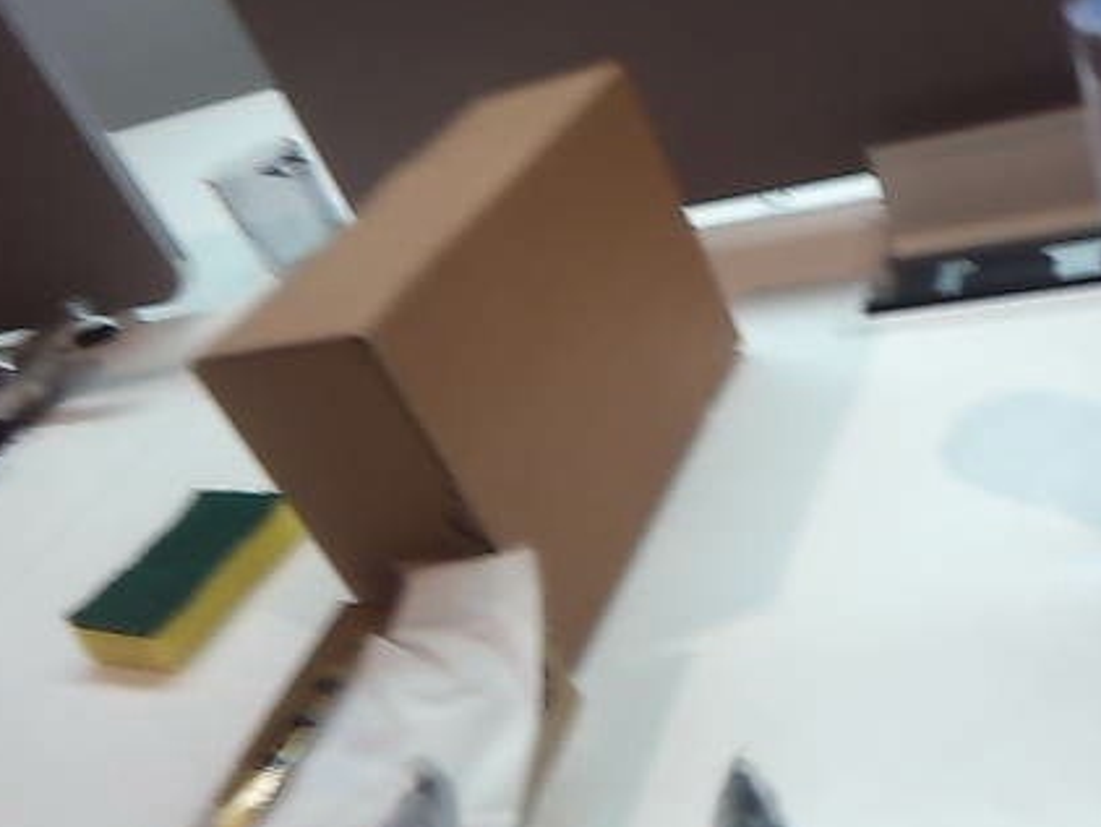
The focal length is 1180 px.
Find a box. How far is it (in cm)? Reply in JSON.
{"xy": [491, 369], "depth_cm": 46.5}
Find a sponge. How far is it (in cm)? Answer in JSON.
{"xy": [178, 590], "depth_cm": 60.7}
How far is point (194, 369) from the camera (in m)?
0.454
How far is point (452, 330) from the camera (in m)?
0.448
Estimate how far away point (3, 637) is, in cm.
68.5
